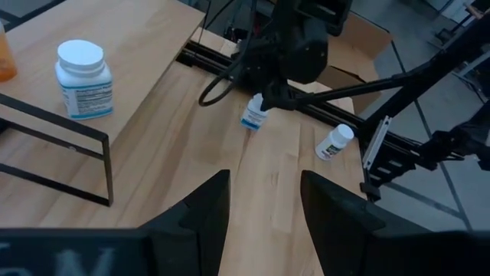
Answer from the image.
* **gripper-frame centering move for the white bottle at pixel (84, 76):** Left by 6.9 inches / up by 1.2 inches
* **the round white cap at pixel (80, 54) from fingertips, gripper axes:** Left by 7.0 inches / up by 2.0 inches / forward by 6.4 inches
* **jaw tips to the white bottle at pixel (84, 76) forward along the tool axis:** 6.3 inches
